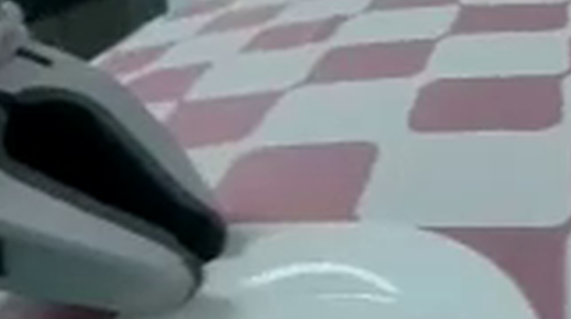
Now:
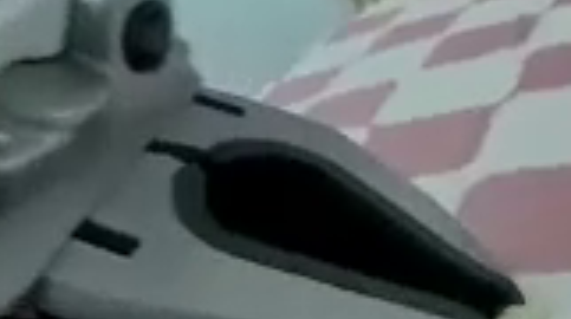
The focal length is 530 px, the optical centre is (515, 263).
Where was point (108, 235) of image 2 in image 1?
out of view
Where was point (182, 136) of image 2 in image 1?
out of view
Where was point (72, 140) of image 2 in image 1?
out of view
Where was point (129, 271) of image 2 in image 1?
out of view
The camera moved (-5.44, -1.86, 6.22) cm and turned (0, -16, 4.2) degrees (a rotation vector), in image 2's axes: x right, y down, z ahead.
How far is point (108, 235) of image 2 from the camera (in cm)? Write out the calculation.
Match in image 1: out of view, so can't triangulate
Estimated depth: about 8.7 cm
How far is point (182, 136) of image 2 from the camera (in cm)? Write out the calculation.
Match in image 1: out of view, so can't triangulate
Estimated depth: about 11.6 cm
